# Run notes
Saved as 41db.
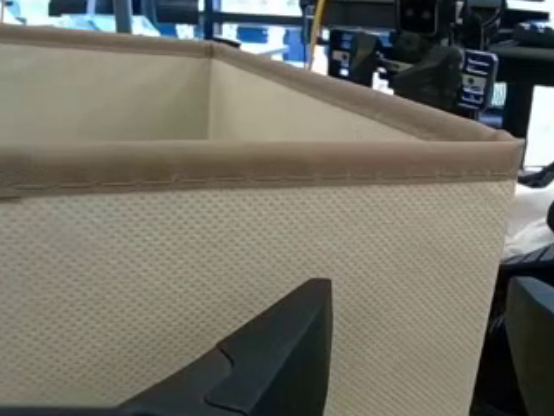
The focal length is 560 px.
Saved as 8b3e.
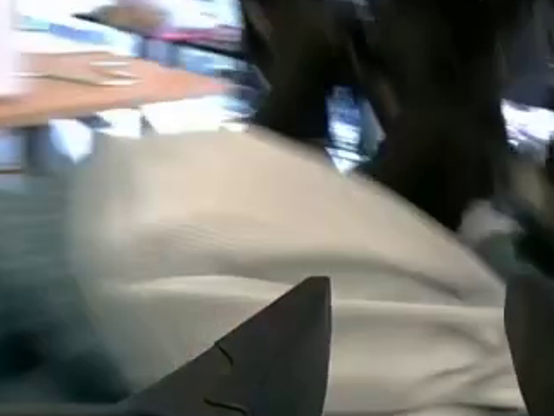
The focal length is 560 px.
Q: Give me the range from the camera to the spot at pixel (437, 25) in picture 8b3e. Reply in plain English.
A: Maybe 7.0 in.
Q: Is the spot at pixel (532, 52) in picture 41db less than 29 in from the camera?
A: nope
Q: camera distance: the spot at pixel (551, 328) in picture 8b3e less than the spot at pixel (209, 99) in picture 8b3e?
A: yep
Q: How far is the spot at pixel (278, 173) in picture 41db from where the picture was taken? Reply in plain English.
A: Somewhere near 4.9 in.
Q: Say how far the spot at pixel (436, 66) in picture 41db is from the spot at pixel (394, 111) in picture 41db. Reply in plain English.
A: I'd say 13.8 in.
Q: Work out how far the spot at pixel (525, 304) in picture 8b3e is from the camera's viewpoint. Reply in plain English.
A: 3.4 in or so.
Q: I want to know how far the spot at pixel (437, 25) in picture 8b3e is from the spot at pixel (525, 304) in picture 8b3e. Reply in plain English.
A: Somewhere around 4.7 in.
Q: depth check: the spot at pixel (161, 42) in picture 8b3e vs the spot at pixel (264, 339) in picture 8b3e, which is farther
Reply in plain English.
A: That would be the spot at pixel (161, 42) in picture 8b3e.
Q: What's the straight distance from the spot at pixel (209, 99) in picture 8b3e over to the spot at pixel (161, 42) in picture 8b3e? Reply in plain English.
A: Straight line: 45.4 in.
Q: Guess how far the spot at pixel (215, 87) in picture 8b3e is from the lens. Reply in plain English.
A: Around 61.3 in.
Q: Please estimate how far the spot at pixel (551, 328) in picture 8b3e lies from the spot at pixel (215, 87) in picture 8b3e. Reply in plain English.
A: It comes to 60.3 in.
